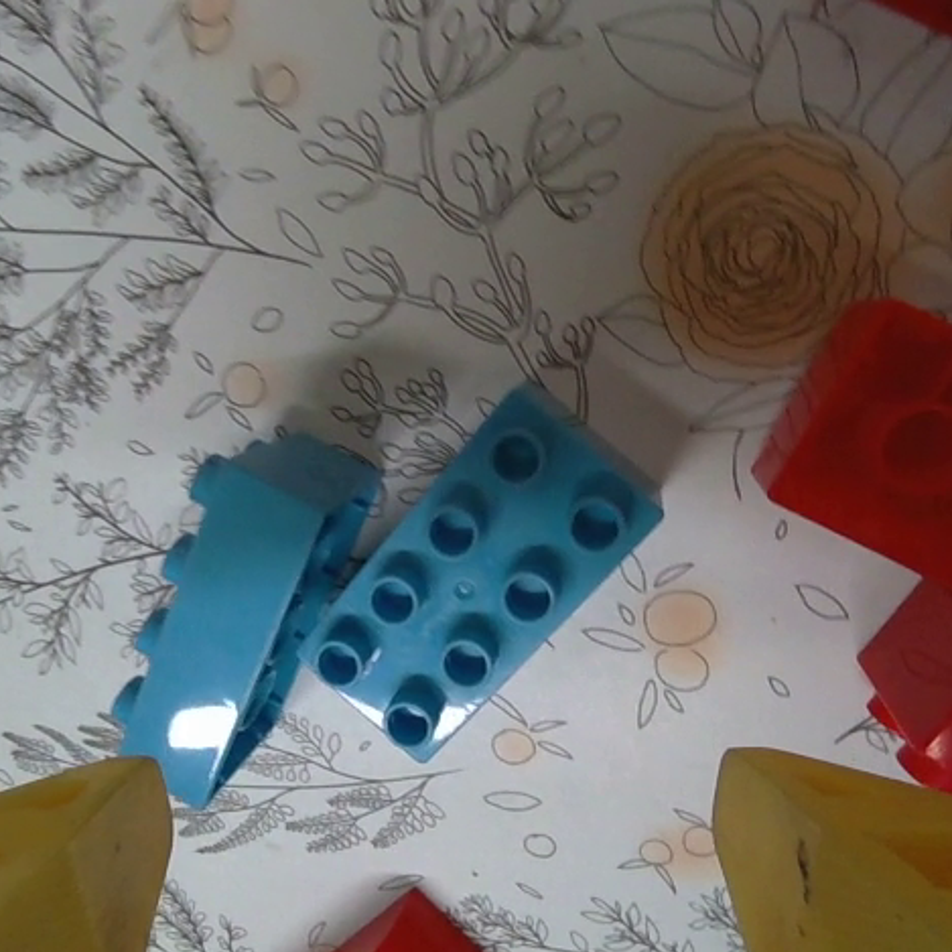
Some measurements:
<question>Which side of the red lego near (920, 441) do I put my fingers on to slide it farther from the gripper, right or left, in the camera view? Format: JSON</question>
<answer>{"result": "left"}</answer>
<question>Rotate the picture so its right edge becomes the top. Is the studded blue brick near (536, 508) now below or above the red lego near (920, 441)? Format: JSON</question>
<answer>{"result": "below"}</answer>
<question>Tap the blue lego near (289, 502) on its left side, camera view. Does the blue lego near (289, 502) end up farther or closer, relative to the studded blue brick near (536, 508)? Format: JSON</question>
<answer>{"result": "closer"}</answer>
